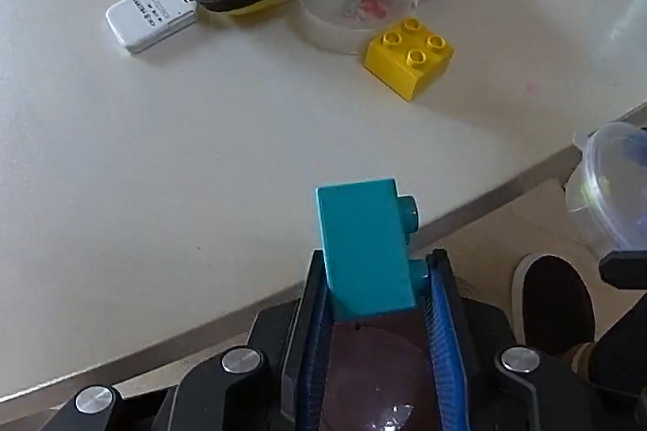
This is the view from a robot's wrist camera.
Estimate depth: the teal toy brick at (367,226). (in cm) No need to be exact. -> About 11cm
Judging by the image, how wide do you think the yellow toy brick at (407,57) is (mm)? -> About 34mm
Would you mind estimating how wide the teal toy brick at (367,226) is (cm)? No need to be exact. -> About 2cm
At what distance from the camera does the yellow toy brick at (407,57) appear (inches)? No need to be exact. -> About 9in
